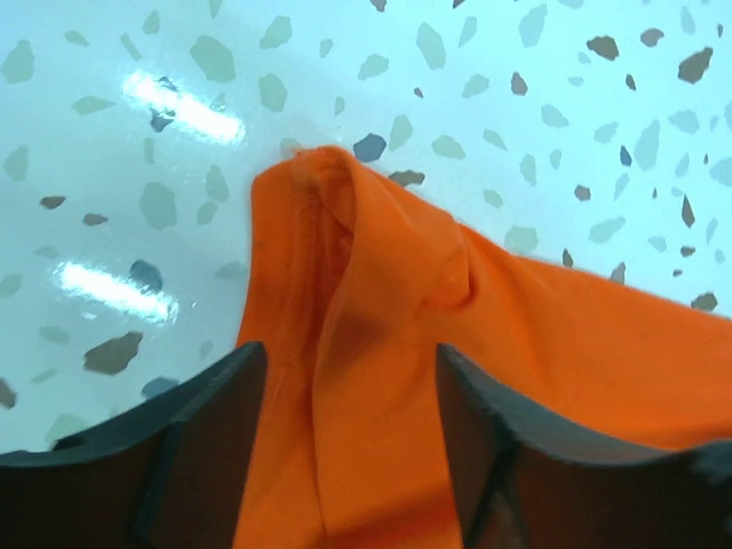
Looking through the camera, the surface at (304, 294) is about 20.2 centimeters away.
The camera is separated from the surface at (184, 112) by 18.5 centimeters.
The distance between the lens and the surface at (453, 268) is 19.9 centimeters.
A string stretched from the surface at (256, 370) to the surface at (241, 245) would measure 8.1 centimeters.
